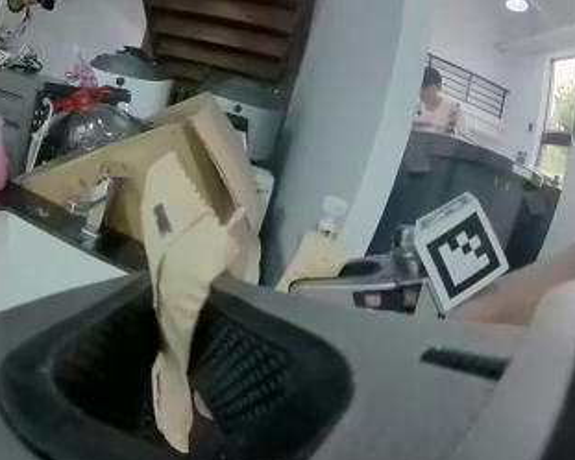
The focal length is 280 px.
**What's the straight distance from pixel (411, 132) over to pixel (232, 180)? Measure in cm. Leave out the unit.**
72.8

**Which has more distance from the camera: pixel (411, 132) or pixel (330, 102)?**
pixel (330, 102)

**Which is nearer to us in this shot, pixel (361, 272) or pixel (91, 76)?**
pixel (361, 272)

